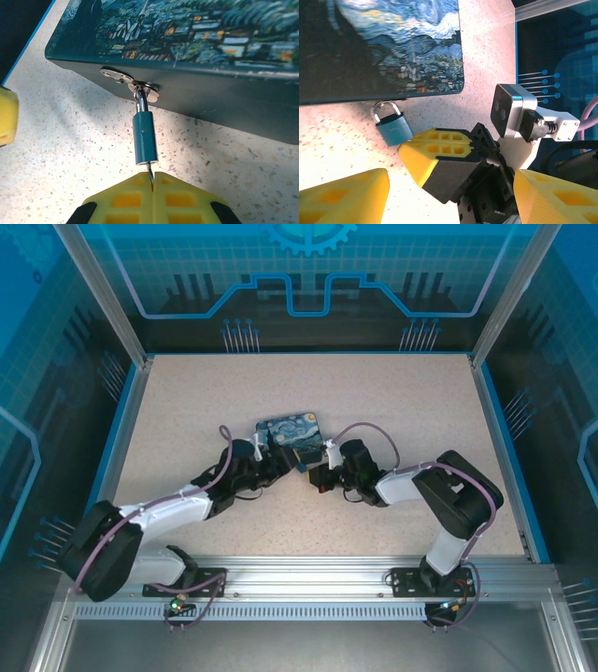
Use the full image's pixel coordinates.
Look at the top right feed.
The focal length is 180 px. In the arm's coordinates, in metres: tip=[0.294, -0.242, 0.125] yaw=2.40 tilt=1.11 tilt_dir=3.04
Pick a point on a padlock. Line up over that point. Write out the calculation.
Padlock: at (395, 130)
Where the gripper would land: (338, 157)
Gap right in the picture ≈ 0.019 m
Gap up in the picture ≈ 0.025 m
Picture right, in the arm's axes = (cos(yaw), sin(yaw)) = (cos(2.40), sin(2.40)) = (-0.737, 0.675)
Picture up, in the arm's axes = (-sin(yaw), cos(yaw)) = (-0.675, -0.737)
Move = gap right · picture right + gap up · picture up = 0.019 · (-0.737, 0.675) + 0.025 · (-0.675, -0.737) = (-0.031, -0.006) m
Target = tip + move = (0.294, -0.242) + (-0.031, -0.006) = (0.263, -0.248) m
Distance to move = √((-0.031)² + (-0.006)²) = 0.032 m
Lined up already (within 0.02 m)? 0.032 ≥ 0.02, so no
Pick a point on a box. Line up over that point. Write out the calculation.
Box: at (383, 46)
Where the gripper would land: (338, 157)
Gap right in the picture ≈ -0.015 m (measured in the arm's xy plane; from this camera angle, the point appears right of the landing spot)
Gap up in the picture ≈ 0.074 m
Picture right, in the arm's axes = (cos(yaw), sin(yaw)) = (cos(2.40), sin(2.40)) = (-0.737, 0.675)
Picture up, in the arm's axes = (-sin(yaw), cos(yaw)) = (-0.675, -0.737)
Move = gap right · picture right + gap up · picture up = -0.015 · (-0.737, 0.675) + 0.074 · (-0.675, -0.737) = (-0.039, -0.065) m
Target = tip + move = (0.294, -0.242) + (-0.039, -0.065) = (0.255, -0.307) m
Distance to move = √((-0.039)² + (-0.065)²) = 0.076 m
Lined up already (within 0.02 m)? 0.076 ≥ 0.02, so no
